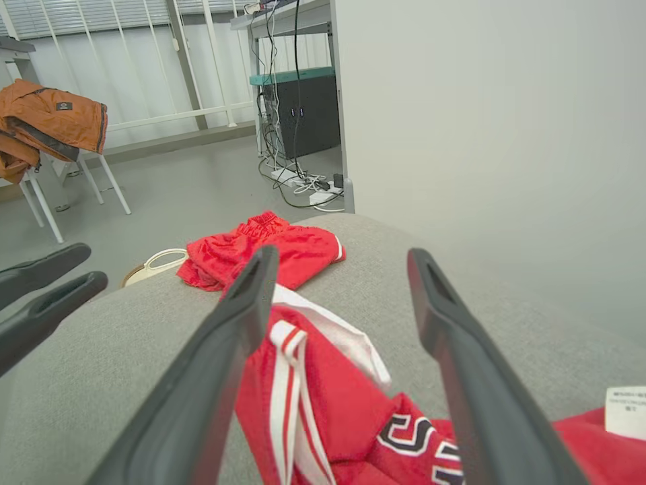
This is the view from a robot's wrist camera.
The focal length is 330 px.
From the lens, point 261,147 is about 7.9 ft away.
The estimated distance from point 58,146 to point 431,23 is 6.4 ft.
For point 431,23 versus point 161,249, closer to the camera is point 431,23.
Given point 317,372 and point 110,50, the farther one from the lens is point 110,50.
